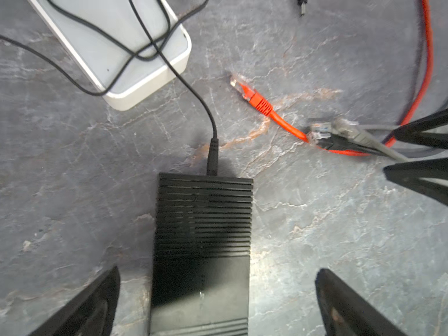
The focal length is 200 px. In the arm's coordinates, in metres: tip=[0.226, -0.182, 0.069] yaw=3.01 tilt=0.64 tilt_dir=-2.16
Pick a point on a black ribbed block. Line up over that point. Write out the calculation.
Black ribbed block: at (200, 305)
Where the gripper would land: (194, 261)
Error right in the picture: about 0.004 m
Error up in the picture: about -0.026 m
Picture right, in the arm's axes = (cos(yaw), sin(yaw)) = (cos(3.01), sin(3.01)) = (-0.991, 0.131)
Picture up, in the arm's axes = (-sin(yaw), cos(yaw)) = (-0.131, -0.991)
Move = error right * picture right + error up * picture up = 0.004 * (-0.991, 0.131) + (-0.026) * (-0.131, -0.991) = (-0.001, 0.026) m
Target = tip + move = (0.226, -0.182) + (-0.001, 0.026) = (0.225, -0.156) m
Distance to move = sqrt((-0.001)^2 + 0.026^2) = 0.026 m
Lined up before moving (within 0.02 m)? 0.026 >= 0.02, so no
